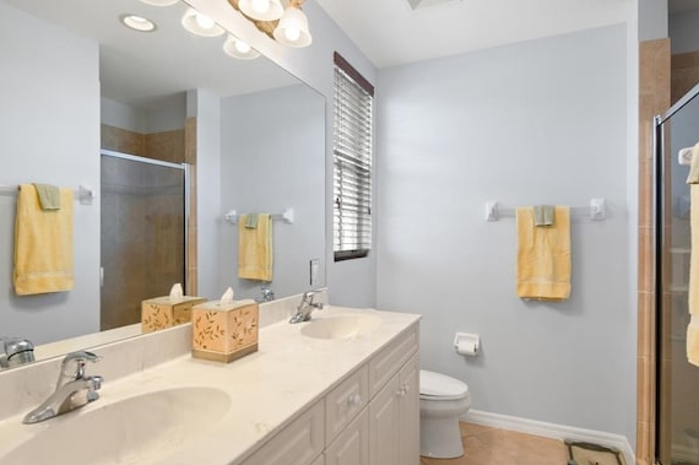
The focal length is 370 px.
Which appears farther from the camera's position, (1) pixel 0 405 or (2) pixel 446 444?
(2) pixel 446 444

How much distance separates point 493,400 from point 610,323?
2.77 ft

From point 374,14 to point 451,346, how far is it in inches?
81.8

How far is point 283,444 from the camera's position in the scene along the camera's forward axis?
804mm

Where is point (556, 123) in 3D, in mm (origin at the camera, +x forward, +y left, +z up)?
(2229, -1254, 659)

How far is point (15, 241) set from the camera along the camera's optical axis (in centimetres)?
84

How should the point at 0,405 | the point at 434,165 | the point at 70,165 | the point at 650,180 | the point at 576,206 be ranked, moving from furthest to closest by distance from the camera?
the point at 434,165 > the point at 576,206 > the point at 650,180 > the point at 70,165 > the point at 0,405

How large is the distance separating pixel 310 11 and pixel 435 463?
8.04 feet

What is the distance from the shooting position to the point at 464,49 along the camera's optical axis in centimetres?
244

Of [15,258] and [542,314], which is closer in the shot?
[15,258]

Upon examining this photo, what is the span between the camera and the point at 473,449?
2099 mm

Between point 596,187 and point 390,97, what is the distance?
1.46 metres

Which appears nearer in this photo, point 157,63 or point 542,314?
point 157,63

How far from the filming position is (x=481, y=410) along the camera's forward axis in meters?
2.39

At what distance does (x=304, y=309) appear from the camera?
1.72 metres

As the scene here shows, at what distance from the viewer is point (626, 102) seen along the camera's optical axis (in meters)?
2.08

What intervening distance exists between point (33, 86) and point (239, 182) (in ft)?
2.39

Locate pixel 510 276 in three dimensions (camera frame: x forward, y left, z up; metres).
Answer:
(2.31, -1.02, -0.28)

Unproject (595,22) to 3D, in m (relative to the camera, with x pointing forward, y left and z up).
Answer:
(2.11, -1.41, 1.19)

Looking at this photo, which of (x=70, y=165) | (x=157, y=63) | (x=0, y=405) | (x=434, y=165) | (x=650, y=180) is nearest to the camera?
(x=0, y=405)

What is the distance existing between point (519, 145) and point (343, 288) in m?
1.42

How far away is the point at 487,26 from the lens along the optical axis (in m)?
2.17

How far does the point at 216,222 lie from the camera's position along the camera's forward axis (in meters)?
1.43
